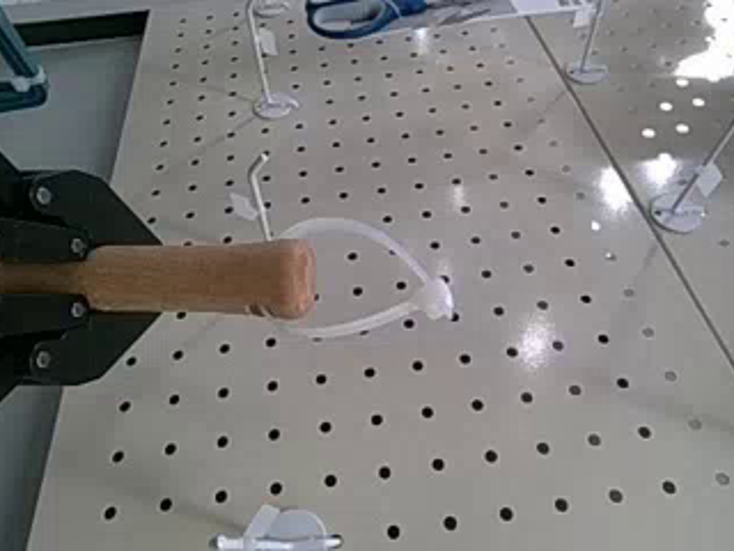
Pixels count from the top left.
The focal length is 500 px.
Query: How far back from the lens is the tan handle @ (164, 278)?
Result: Looks like 10.8 centimeters.
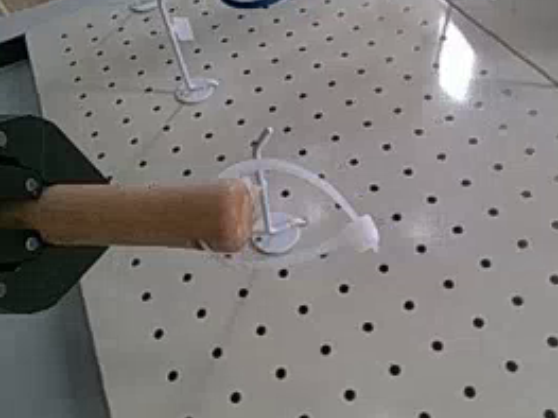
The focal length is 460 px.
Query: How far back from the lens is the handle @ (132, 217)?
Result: Looks like 10.8 centimeters.
